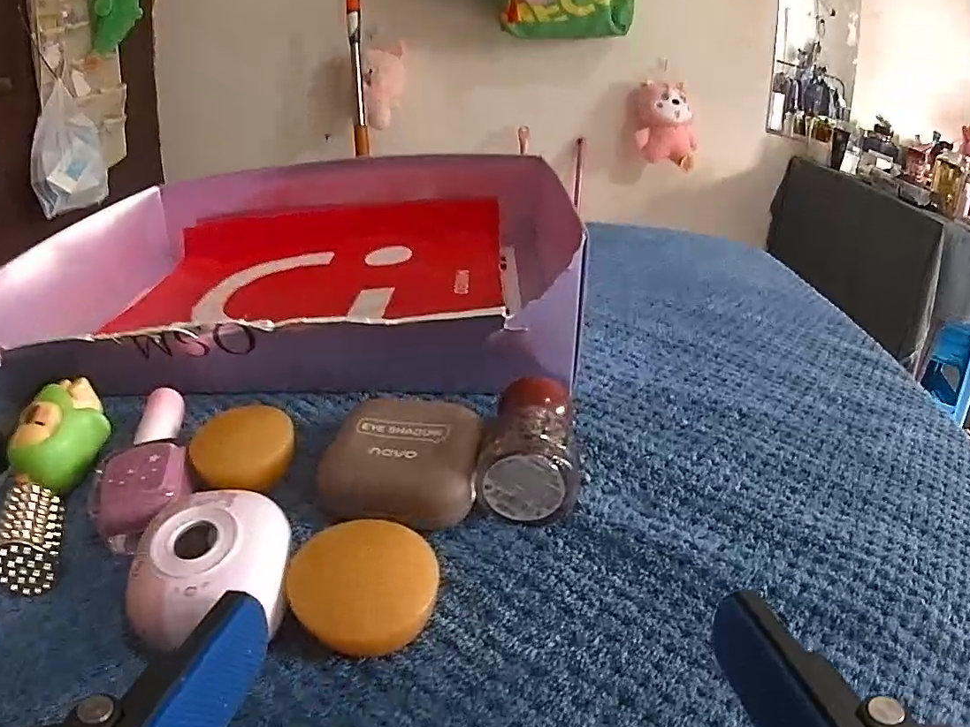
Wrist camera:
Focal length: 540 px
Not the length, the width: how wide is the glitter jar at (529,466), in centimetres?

2.7 centimetres.

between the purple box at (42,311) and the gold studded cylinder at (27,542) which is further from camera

The purple box.

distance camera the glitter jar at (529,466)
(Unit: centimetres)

15.2 centimetres.

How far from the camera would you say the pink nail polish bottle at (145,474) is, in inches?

5.8 inches.

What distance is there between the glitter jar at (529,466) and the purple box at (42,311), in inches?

12.2 inches.

